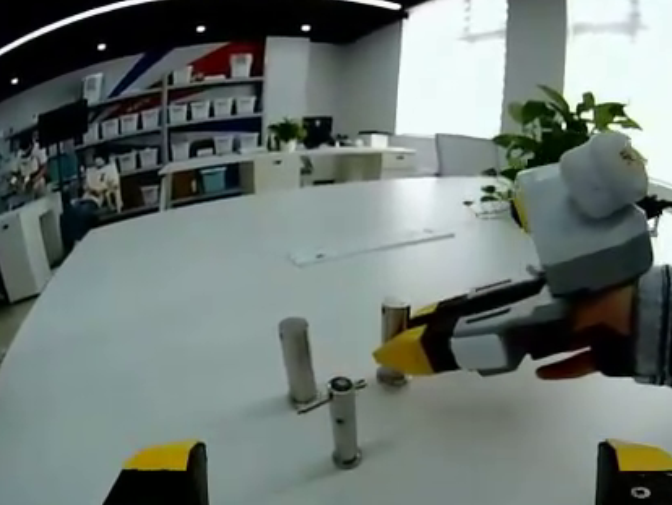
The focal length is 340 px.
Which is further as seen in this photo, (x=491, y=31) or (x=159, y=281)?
(x=491, y=31)

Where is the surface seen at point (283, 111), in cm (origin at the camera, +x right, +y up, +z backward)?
(-89.2, 224.1, -511.6)

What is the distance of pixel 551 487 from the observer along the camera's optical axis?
0.137 m

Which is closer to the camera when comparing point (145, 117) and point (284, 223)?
point (284, 223)

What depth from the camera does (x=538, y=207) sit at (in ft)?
0.469

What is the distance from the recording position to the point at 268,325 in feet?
1.090

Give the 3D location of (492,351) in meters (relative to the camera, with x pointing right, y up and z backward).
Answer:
(0.081, -0.051, -0.161)

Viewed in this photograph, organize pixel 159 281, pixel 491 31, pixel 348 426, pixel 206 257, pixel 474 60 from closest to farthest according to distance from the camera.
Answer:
pixel 348 426, pixel 159 281, pixel 206 257, pixel 491 31, pixel 474 60

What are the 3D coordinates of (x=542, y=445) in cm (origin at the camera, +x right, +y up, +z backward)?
(13.3, -12.5, -16.9)

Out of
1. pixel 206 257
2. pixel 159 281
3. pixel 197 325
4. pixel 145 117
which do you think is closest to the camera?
pixel 197 325

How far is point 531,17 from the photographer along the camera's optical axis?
215.6 centimetres

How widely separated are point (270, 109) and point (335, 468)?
5.504 meters

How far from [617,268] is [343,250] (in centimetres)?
42.2

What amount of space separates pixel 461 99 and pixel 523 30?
3.785 feet

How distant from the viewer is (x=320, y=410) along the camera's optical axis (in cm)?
22.3

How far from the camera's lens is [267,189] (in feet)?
9.472

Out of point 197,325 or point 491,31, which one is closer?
point 197,325

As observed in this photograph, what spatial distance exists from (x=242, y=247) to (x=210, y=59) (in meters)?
5.426

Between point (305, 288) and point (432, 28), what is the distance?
4.425 meters

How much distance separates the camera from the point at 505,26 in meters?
2.609

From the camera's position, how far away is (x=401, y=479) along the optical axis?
16.3cm

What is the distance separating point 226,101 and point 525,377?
526.9 cm

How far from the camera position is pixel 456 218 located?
0.724 meters
